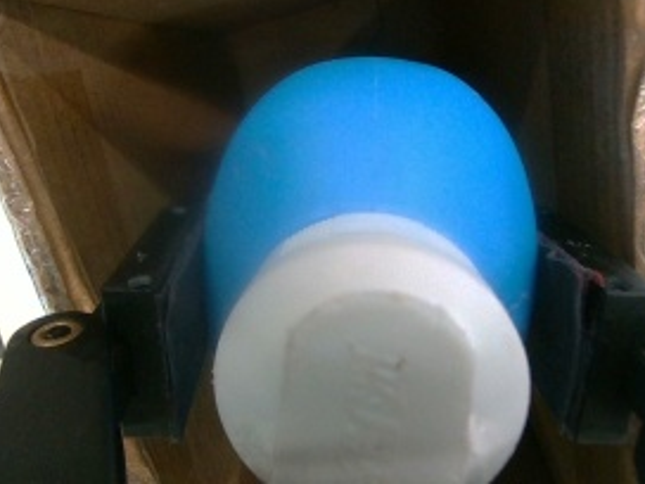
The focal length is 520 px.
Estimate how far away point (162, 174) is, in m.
0.14
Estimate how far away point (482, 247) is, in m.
0.07
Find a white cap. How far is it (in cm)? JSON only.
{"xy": [371, 378], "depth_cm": 5.7}
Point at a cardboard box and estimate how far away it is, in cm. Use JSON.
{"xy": [162, 46], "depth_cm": 15.6}
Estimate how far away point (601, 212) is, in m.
0.07
